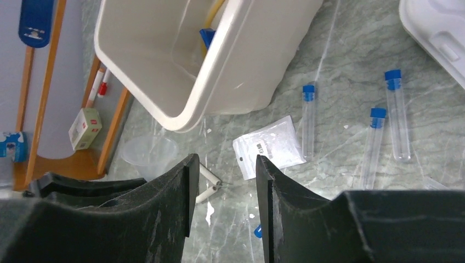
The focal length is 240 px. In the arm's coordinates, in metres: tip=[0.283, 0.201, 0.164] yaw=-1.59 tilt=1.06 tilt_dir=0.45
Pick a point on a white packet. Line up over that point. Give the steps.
White packet: at (272, 142)
Going straight down, the gripper lands at: (318, 149)
Error right in the image ≈ -0.058 m
Error up in the image ≈ 0.008 m
Image right, in the arm's axes = (cos(yaw), sin(yaw)) = (cos(-1.59), sin(-1.59)) = (-0.019, -1.000)
Image up, in the arm's axes = (-sin(yaw), cos(yaw)) = (1.000, -0.019)
Move = error right × image right + error up × image up = -0.058 × (-0.019, -1.000) + 0.008 × (1.000, -0.019) = (0.009, 0.058) m
Target = tip + move = (0.283, 0.201) + (0.009, 0.058) = (0.292, 0.259) m
Length of the move = √(0.009² + 0.058²) = 0.059 m
Already lined up (within 0.02 m)? 0.059 ≥ 0.02, so no
